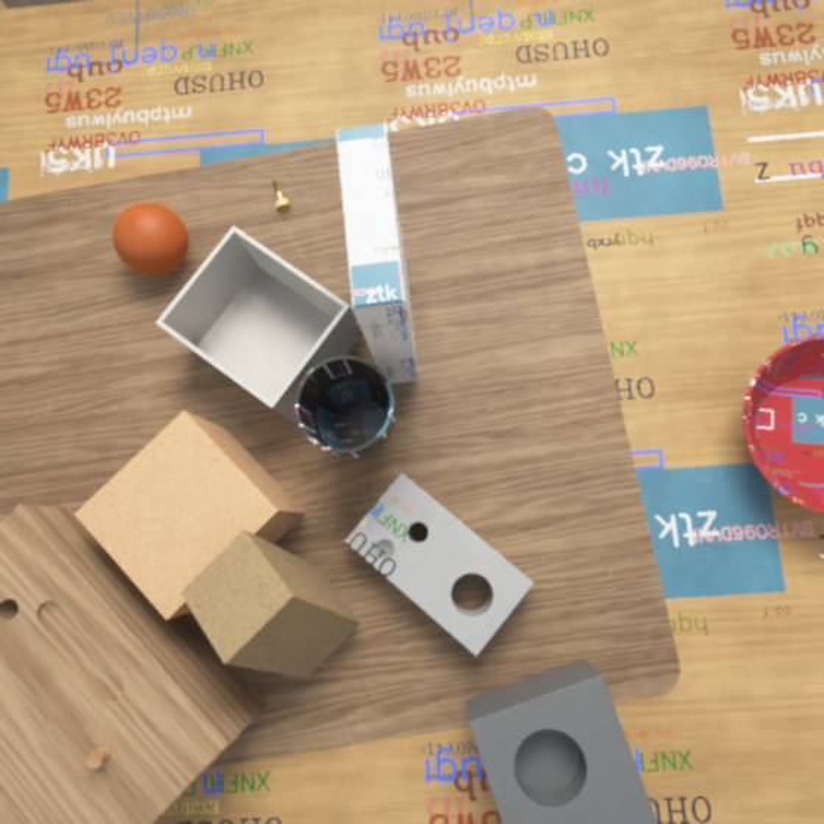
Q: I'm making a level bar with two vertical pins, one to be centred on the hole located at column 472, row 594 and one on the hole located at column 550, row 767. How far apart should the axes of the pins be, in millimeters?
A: 85 mm.
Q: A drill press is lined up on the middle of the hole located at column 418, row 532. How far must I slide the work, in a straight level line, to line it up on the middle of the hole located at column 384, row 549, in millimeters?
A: 20 mm.
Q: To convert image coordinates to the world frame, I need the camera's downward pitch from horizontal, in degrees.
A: 79 deg.
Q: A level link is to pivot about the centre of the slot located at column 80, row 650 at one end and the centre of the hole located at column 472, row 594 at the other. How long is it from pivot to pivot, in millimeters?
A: 187 mm.
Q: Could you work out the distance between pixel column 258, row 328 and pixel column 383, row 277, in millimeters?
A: 165 mm.
